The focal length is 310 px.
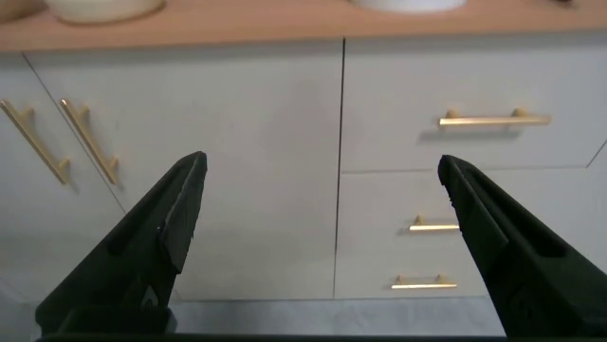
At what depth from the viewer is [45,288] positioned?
0.70 m

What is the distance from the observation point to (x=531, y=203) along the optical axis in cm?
49.5

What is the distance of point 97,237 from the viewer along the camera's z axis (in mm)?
563

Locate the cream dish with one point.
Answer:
(100, 9)

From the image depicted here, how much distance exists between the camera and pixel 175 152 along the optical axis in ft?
1.39

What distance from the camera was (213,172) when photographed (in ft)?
1.47

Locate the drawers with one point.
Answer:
(519,150)
